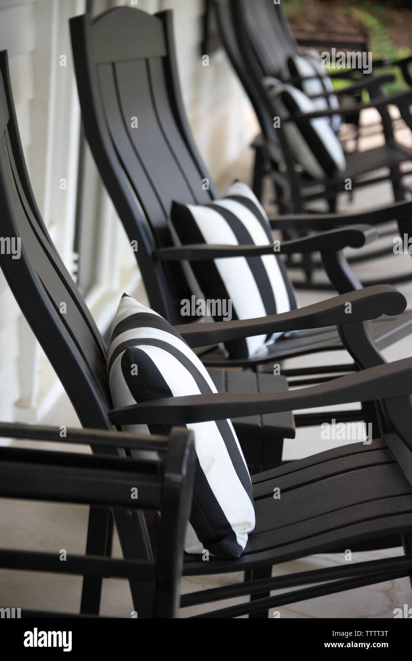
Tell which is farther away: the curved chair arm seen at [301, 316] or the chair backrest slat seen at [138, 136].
That would be the chair backrest slat.
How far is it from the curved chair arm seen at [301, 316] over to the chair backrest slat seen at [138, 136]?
My estimate is 0.79 m.
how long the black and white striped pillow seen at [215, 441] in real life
close to 0.46 m
